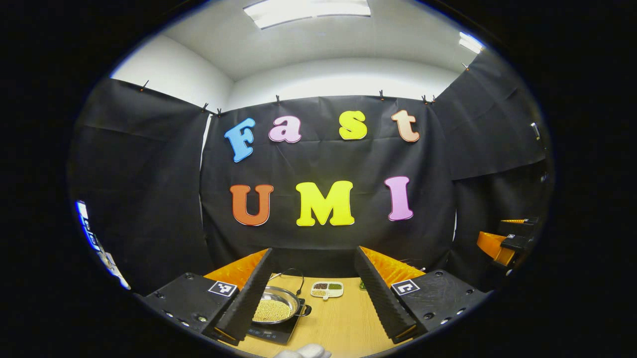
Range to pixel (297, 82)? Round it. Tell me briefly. 48 inches, roughly.
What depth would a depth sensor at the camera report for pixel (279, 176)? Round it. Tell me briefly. 37 inches, roughly.
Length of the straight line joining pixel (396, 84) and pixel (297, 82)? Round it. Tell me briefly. Around 35 inches.
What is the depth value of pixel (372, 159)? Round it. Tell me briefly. About 35 inches.
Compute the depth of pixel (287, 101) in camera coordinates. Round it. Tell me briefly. Roughly 39 inches.
